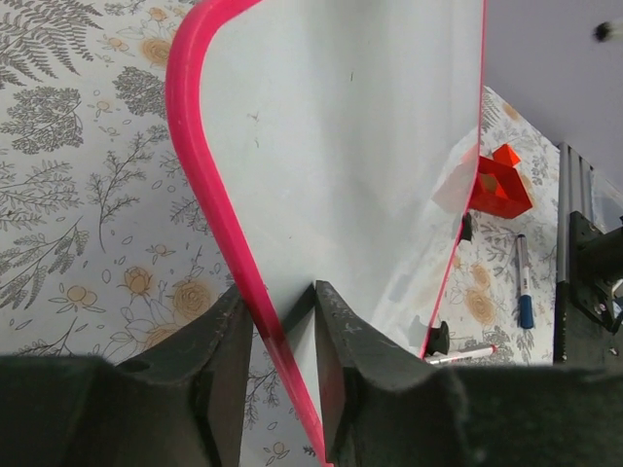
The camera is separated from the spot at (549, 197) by 26.6 in.
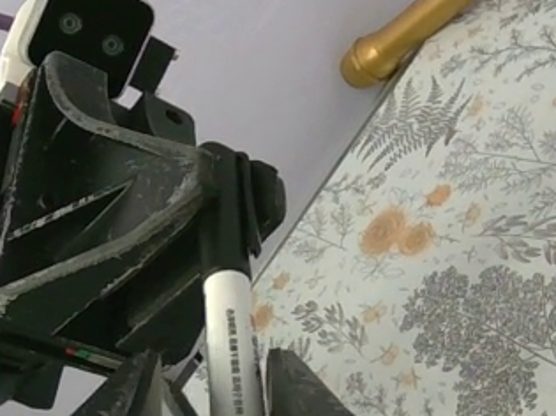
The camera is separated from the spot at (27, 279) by 7.7 in.
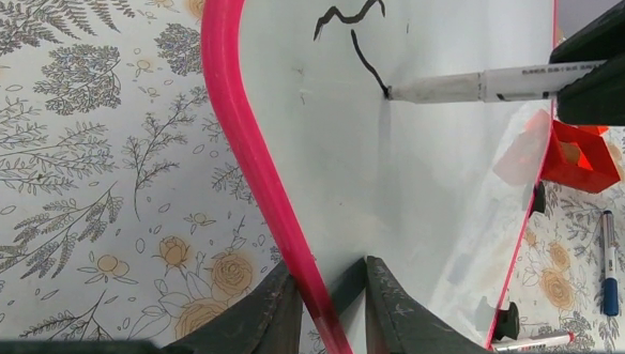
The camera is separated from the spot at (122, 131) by 12.8 in.
